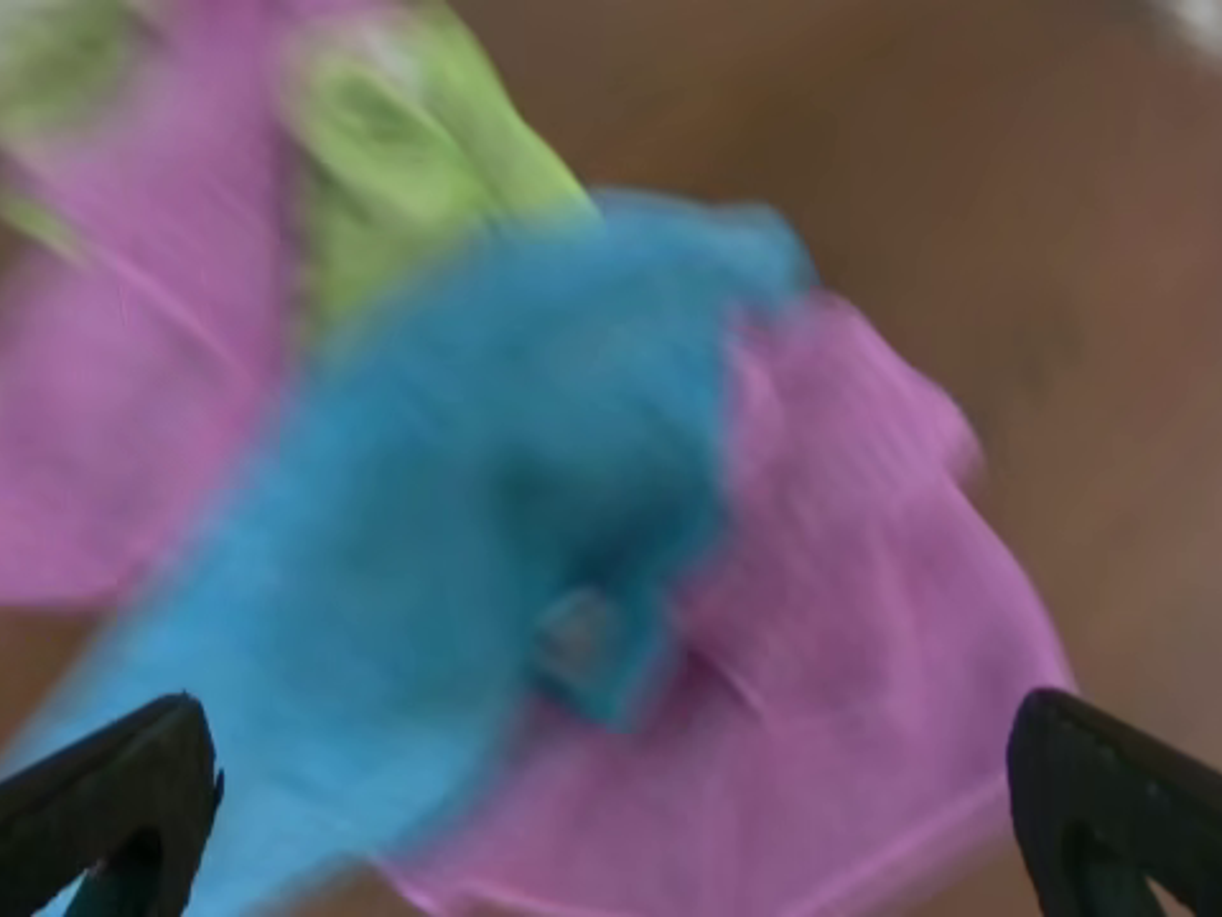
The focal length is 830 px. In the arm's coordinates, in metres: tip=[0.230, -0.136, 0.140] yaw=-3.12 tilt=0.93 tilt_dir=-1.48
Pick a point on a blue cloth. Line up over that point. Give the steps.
Blue cloth: pixel (484, 482)
Going straight down, the gripper lands at: (644, 842)
Offset right in the image ≈ -0.043 m
Offset up in the image ≈ 0.092 m
Image right, in the arm's axes = (cos(yaw), sin(yaw)) = (cos(-3.12), sin(-3.12)) = (-1.000, -0.022)
Image up, in the arm's axes = (-sin(yaw), cos(yaw)) = (0.022, -1.000)
Move = offset right · image right + offset up · image up = -0.043 · (-1.000, -0.022) + 0.092 · (0.022, -1.000) = (0.045, -0.091) m
Goal = tip + move = (0.230, -0.136) + (0.045, -0.091) = (0.275, -0.227) m
Length of the move = √(0.045² + (-0.091)²) = 0.102 m
Lined up before moving (within 0.02 m)? 0.102 ≥ 0.02, so no
